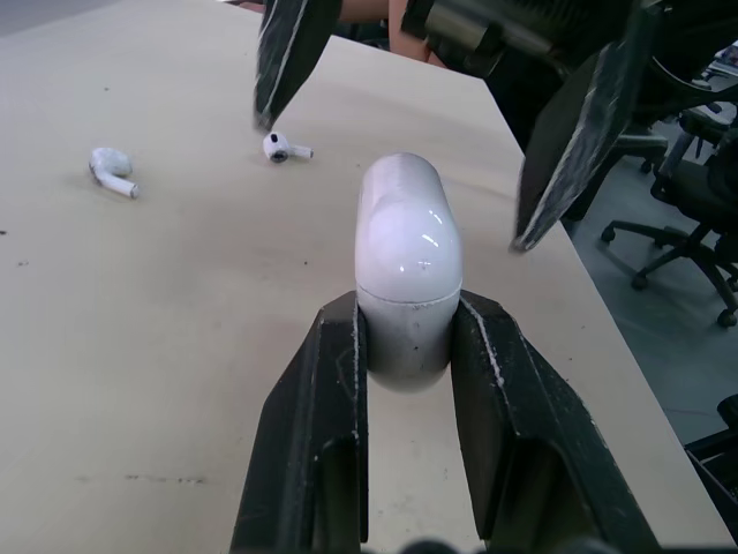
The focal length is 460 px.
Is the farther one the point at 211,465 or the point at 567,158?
the point at 211,465

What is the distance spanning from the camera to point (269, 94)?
9.9 centimetres

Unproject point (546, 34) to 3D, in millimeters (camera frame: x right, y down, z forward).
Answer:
(46, -64, 119)

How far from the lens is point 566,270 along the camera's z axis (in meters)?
0.251

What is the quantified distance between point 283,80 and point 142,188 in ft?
0.447

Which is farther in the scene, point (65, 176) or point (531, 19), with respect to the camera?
point (65, 176)

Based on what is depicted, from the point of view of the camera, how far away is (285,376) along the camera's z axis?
70 millimetres

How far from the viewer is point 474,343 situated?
0.241 ft

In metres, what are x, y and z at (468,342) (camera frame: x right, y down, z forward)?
(0.016, 0.011, 0.077)

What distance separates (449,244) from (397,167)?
2.4cm

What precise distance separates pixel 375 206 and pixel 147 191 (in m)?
0.161

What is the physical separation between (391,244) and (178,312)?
10.8cm

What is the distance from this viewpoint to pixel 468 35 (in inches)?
5.03

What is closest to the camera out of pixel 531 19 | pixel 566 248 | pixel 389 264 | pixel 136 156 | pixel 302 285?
pixel 389 264

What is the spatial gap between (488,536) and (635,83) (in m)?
0.099

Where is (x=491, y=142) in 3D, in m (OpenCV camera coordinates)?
(0.102, -0.114, 0.382)

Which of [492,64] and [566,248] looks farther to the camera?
[566,248]

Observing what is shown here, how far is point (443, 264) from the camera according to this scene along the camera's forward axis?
0.258 feet

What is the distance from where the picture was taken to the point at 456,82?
0.500 meters

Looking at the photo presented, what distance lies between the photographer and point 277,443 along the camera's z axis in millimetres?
61

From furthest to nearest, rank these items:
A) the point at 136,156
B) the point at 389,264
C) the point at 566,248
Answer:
the point at 566,248
the point at 136,156
the point at 389,264

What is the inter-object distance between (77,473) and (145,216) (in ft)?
0.372

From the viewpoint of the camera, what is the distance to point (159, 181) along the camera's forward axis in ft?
0.703
